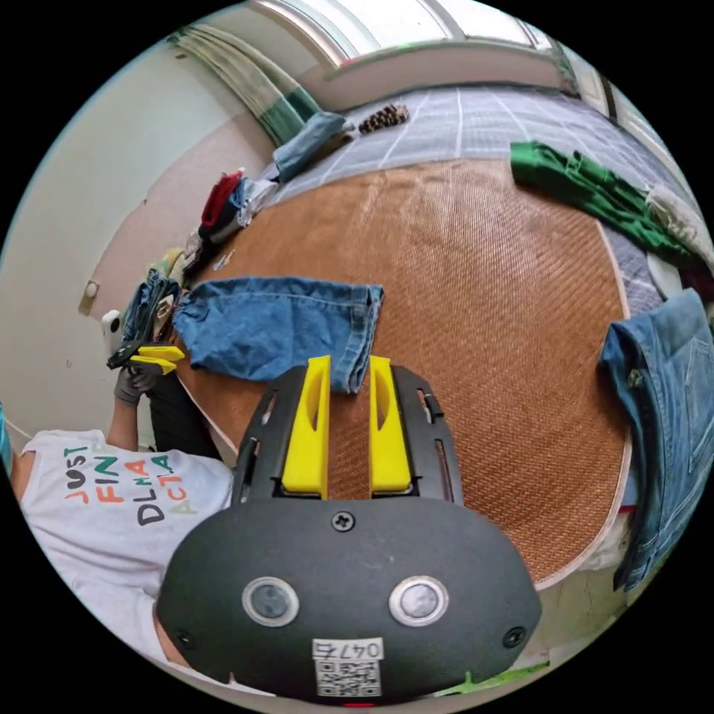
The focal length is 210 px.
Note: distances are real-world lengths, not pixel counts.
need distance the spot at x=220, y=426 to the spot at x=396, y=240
Around 45.2 cm, point to point.
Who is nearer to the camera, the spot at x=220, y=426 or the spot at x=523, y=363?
The spot at x=523, y=363 is nearer.
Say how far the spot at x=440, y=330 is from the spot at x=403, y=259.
They're about 12.1 cm apart.
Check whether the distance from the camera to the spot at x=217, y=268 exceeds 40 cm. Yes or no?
Yes
